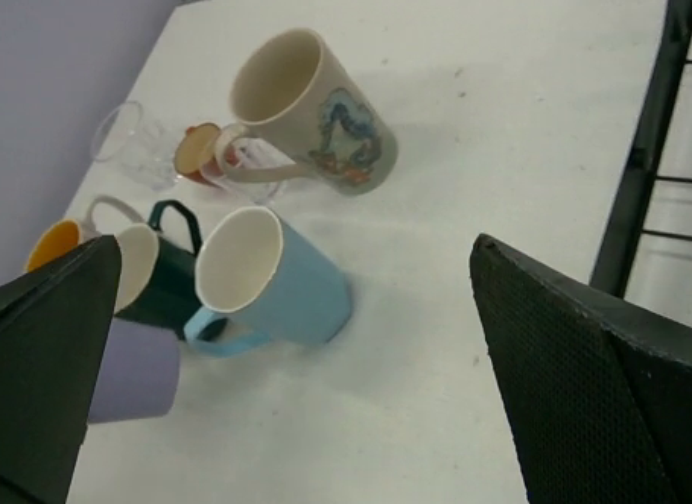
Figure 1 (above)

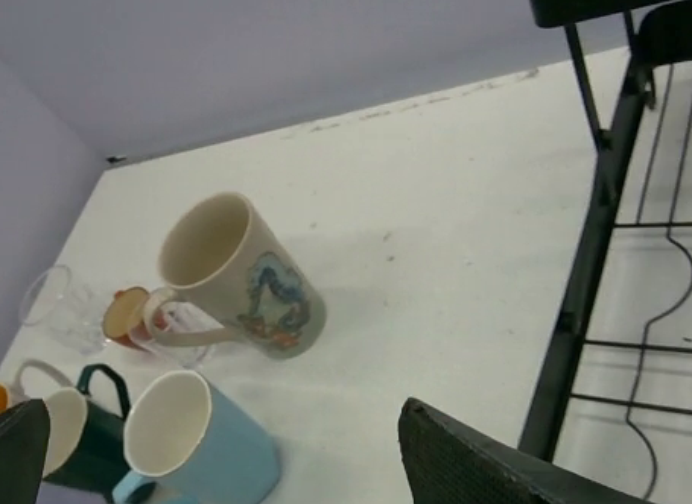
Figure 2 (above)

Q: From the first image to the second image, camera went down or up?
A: up
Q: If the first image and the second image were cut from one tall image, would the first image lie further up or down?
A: down
